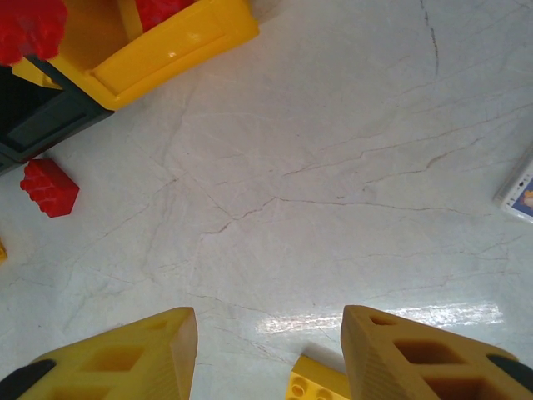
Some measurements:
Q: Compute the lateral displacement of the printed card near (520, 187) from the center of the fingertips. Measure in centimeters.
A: right 11.1
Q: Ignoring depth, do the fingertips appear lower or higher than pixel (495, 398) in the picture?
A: higher
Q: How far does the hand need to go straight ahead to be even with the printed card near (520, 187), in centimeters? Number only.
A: 6.3
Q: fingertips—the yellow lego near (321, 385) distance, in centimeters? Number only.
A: 13.5
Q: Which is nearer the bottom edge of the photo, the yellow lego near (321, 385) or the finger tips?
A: the yellow lego near (321, 385)
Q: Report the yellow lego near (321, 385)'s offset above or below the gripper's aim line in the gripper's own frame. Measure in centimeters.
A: down 11.6
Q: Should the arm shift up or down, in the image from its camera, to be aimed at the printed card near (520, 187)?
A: up
